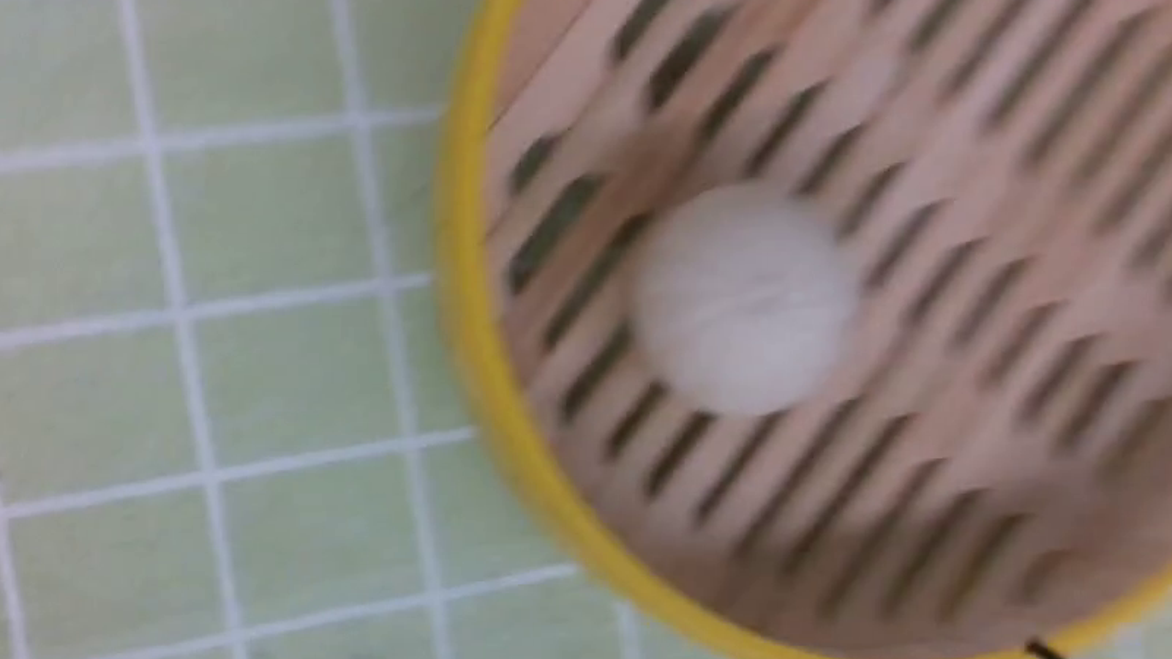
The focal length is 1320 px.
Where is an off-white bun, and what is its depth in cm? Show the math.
Pixel: (748, 286)
Opposite edges: (686, 202), (801, 400)
Span in the image = sqrt((801 - 686)**2 + (400 - 202)**2) = 229 px
Actual span ~ 5.8 cm
Depth = focal length * actual span / span in the image = 1320 * 5.8 / 229 = 33.4 cm
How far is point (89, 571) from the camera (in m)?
0.34
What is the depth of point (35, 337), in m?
0.33
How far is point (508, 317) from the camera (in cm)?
34.3
